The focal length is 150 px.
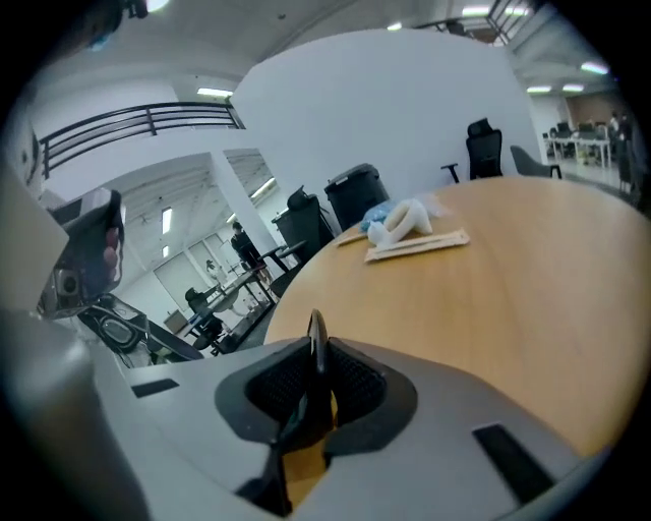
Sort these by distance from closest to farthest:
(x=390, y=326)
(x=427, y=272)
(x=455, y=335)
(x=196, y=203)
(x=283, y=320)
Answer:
1. (x=455, y=335)
2. (x=390, y=326)
3. (x=427, y=272)
4. (x=283, y=320)
5. (x=196, y=203)

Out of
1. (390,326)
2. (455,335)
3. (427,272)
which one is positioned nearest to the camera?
(455,335)

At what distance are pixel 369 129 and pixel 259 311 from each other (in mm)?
2690

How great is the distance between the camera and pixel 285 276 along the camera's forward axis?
4.741 feet

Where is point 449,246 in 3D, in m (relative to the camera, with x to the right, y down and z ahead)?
(0.226, -0.027, 0.232)

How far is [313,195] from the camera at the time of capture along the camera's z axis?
3.920ft

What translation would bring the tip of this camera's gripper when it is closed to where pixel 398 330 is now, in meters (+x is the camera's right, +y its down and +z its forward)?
(0.094, 0.027, 0.054)

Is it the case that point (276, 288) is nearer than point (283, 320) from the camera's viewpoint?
No

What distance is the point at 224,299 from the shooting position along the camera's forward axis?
1.518 meters

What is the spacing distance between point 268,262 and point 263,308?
0.654 meters

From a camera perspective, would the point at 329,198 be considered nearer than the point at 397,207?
No

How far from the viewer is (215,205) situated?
371.9 centimetres

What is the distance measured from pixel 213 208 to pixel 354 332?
5.142m

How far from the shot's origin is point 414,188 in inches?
63.64

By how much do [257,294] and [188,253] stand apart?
4.627 meters

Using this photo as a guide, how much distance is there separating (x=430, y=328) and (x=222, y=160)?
2572 millimetres

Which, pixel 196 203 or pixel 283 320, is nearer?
pixel 283 320

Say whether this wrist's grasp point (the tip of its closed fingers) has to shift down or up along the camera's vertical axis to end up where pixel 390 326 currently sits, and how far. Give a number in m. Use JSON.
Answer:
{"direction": "down", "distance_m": 0.026}

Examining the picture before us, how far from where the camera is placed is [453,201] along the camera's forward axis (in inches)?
15.20

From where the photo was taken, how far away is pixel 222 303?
1.507m

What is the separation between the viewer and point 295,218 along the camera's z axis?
144.5cm

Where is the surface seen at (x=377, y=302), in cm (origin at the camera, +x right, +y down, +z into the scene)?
(8.0, 6.1, 21.6)

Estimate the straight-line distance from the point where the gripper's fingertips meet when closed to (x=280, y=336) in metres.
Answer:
0.178

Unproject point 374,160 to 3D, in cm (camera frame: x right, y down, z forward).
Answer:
(62.3, -124.1, 163.0)

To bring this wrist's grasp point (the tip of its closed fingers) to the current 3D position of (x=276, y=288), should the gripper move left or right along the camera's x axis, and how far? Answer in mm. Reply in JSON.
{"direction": "left", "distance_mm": 406}

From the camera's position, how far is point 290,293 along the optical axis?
15.15 inches

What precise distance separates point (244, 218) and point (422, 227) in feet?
6.895
